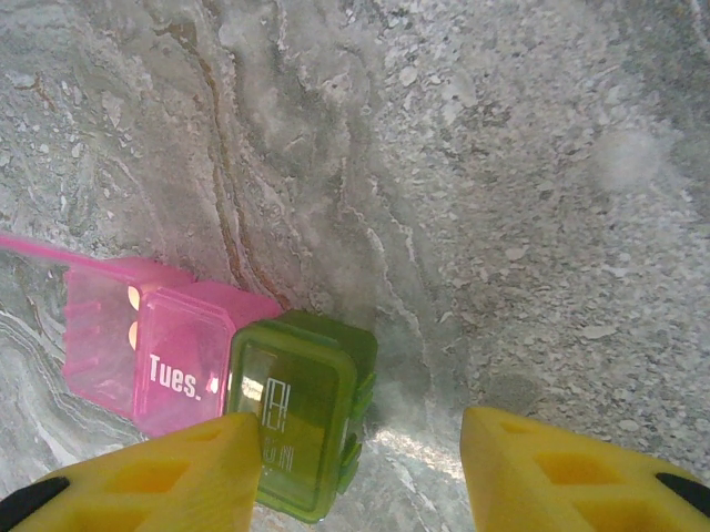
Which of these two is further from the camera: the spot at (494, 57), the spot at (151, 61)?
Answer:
the spot at (151, 61)
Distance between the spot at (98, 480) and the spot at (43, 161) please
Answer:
0.127 m
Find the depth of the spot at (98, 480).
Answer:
0.064 m
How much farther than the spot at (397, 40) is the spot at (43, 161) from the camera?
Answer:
0.050 m
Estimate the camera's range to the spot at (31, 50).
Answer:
0.141 m
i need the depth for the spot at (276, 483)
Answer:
0.094 m
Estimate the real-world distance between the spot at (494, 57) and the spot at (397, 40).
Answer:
0.022 m
